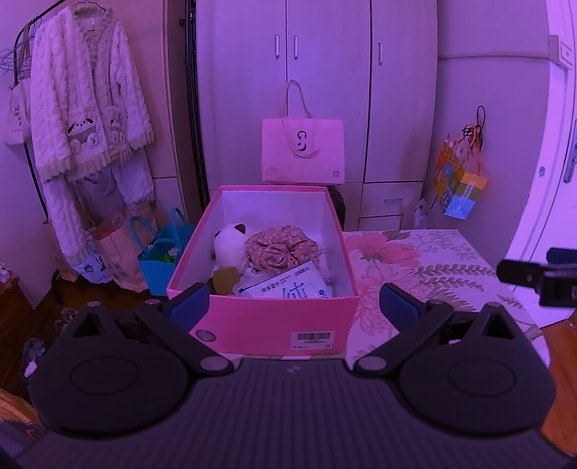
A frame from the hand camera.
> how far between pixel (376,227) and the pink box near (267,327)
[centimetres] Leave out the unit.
117.3
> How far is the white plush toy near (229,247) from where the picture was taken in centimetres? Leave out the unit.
40.8
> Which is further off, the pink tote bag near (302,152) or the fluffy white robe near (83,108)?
pink tote bag
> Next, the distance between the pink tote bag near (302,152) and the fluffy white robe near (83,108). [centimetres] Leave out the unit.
81.8
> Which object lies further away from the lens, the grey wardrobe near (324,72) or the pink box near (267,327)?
grey wardrobe
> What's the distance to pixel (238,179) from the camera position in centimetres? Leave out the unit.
112.9
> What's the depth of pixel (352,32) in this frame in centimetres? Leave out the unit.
86.4
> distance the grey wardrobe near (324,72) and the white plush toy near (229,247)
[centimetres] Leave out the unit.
86.1
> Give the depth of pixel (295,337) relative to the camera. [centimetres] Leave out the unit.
28.1
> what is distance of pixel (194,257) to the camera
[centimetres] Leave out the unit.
34.4
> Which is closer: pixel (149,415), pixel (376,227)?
pixel (149,415)
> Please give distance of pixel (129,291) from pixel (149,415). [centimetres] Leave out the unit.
150.0
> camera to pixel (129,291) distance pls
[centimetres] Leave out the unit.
123.2
